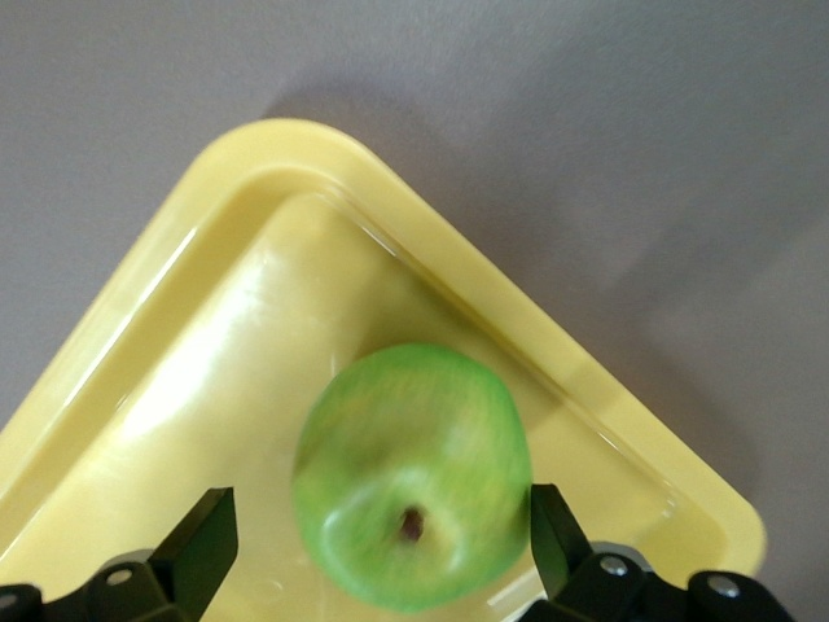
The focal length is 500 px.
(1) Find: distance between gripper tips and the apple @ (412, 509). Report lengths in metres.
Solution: 0.027
